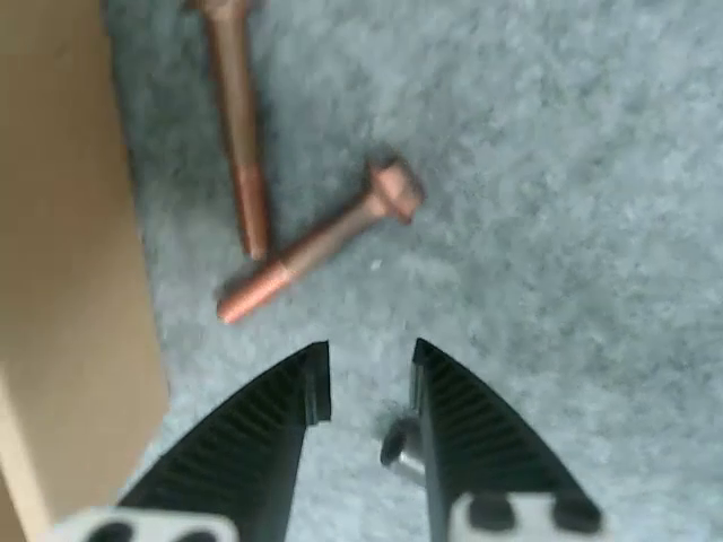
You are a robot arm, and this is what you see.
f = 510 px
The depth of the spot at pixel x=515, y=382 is 17 centimetres.
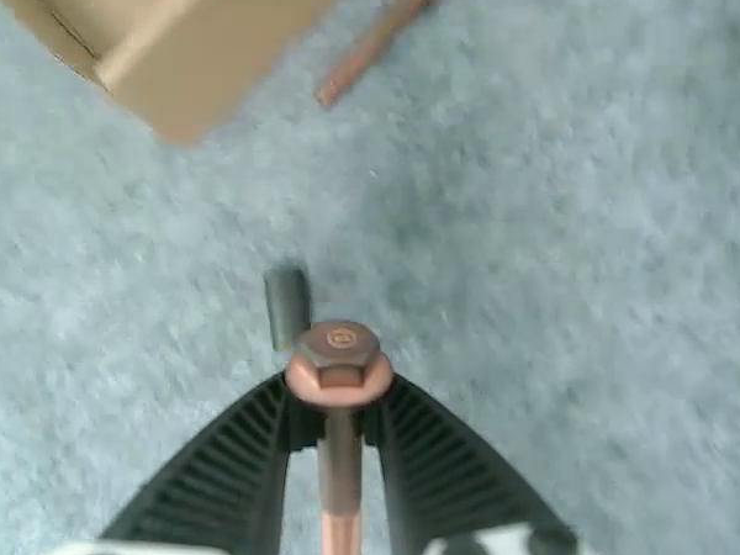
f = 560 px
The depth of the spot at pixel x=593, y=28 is 25 centimetres.
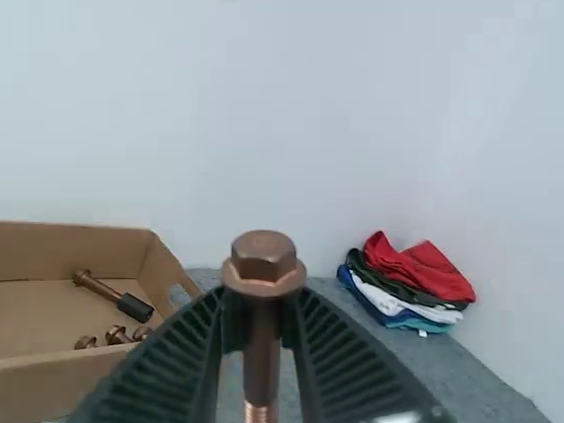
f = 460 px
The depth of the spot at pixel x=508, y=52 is 72 centimetres.
